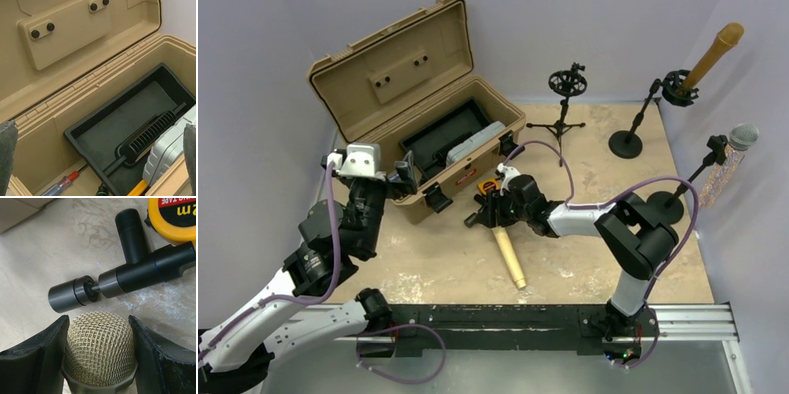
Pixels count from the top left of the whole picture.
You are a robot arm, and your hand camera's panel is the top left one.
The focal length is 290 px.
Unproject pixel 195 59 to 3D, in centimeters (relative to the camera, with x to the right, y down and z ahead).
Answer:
(20.4, -8.1, 58.4)

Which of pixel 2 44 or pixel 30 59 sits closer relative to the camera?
pixel 2 44

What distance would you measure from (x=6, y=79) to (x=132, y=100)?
270mm

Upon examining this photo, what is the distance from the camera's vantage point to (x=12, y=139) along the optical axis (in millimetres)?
141

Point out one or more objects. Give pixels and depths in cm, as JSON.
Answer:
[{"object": "black tray", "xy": [123, 113], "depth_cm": 59.7}]

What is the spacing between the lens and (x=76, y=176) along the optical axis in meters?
0.576

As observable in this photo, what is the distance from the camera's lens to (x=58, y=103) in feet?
1.618

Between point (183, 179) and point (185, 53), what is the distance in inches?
12.13

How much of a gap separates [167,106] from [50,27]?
320 millimetres

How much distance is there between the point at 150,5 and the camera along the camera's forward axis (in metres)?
0.607

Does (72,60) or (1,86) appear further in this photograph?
(72,60)

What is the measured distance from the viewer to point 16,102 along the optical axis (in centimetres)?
48.0

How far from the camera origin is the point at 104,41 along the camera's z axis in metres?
0.571

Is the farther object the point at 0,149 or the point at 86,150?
the point at 86,150

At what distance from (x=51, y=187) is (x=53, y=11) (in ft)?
1.063

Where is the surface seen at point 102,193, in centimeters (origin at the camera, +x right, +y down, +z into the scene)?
(0.8, 17.5, 53.7)

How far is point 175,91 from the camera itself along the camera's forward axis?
62.9cm

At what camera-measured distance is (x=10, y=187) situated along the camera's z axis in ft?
1.286
